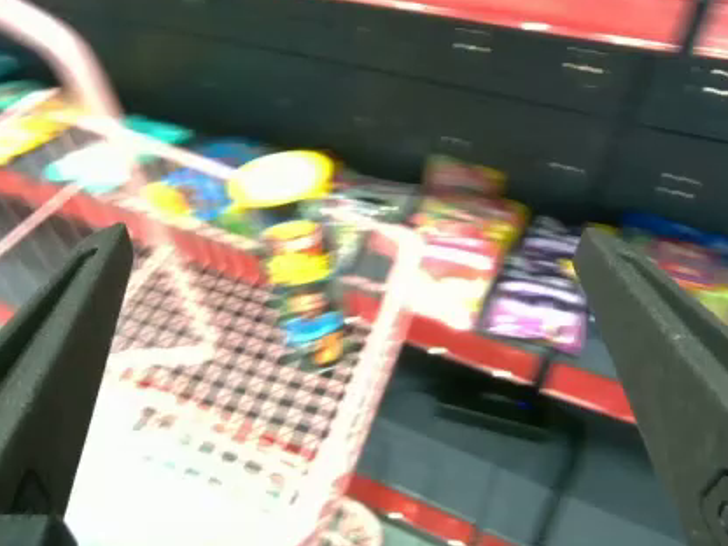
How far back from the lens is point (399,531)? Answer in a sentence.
Point (399,531) has a depth from the camera of 969 mm.

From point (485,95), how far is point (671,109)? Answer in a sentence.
Going straight from point (485,95) to point (671,109) covers 232 mm.

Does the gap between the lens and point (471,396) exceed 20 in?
yes

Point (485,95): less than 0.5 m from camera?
no

